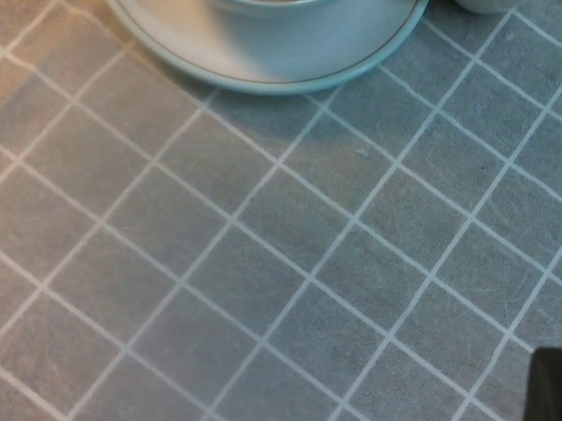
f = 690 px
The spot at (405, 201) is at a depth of 0.354 metres.
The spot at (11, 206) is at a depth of 0.341 metres.
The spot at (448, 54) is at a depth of 0.378 metres.
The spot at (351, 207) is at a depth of 0.351 metres.
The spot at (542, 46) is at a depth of 0.383 metres.
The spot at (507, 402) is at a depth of 0.330 metres.
